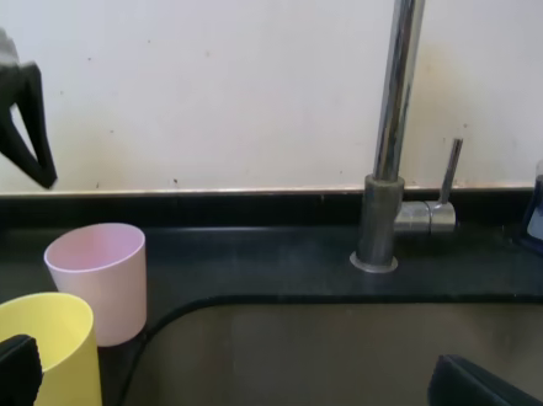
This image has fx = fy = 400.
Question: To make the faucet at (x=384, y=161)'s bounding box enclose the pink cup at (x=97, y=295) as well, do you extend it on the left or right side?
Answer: left

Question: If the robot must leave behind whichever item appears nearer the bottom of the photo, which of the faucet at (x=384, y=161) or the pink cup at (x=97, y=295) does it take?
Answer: the faucet

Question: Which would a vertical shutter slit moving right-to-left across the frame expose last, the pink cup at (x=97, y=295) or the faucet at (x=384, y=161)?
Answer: the pink cup

